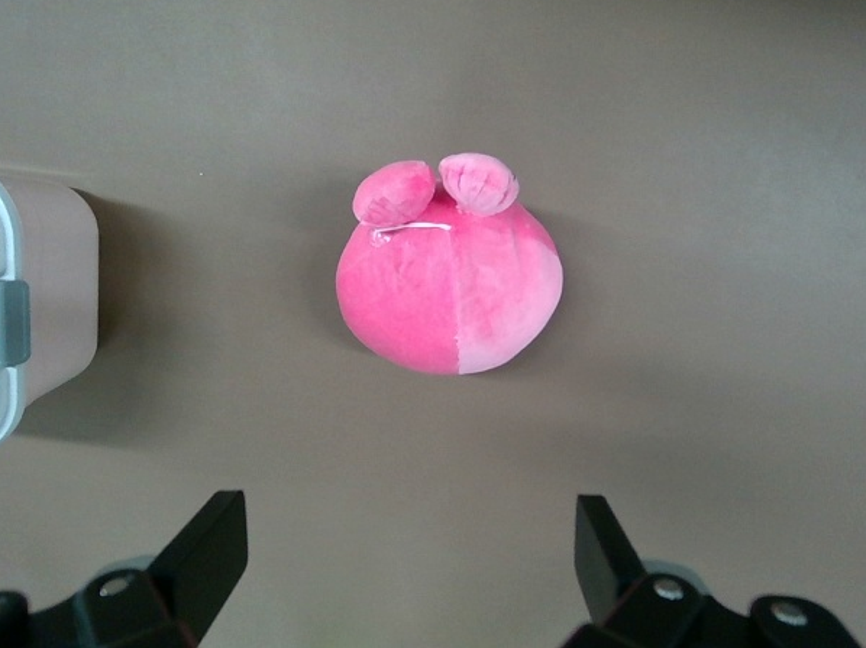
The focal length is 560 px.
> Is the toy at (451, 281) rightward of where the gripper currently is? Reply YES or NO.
YES.
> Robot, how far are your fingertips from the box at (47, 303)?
445 millimeters.
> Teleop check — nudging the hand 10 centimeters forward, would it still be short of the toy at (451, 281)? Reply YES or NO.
YES.
